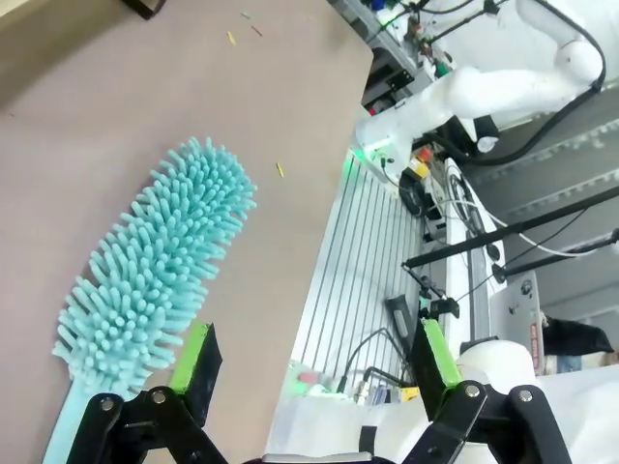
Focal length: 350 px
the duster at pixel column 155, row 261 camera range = 32.0 centimeters
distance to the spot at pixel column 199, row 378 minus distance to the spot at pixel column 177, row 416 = 2.3 centimeters
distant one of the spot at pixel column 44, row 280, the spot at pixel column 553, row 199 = the spot at pixel column 553, row 199
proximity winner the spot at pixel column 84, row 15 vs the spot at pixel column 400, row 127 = the spot at pixel column 84, row 15
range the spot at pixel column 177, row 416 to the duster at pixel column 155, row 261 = 26.3 centimeters
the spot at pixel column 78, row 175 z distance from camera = 29.8 centimeters
